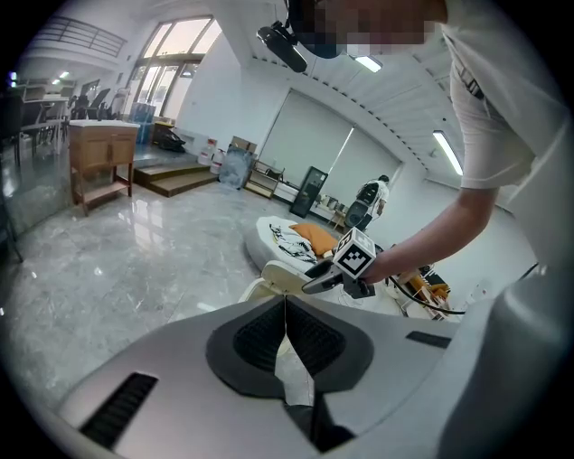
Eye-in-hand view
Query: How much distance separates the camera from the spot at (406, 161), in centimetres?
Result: Roughly 284.8 centimetres.
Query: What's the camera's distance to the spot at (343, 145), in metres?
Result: Maybe 2.932 metres.
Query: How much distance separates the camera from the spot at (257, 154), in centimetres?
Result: Maybe 280.0 centimetres.
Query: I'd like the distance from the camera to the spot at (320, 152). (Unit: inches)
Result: Looks like 119.2 inches.
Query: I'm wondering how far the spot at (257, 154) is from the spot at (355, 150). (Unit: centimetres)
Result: Around 242.9 centimetres, point to point.
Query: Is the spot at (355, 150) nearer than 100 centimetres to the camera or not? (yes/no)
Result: no
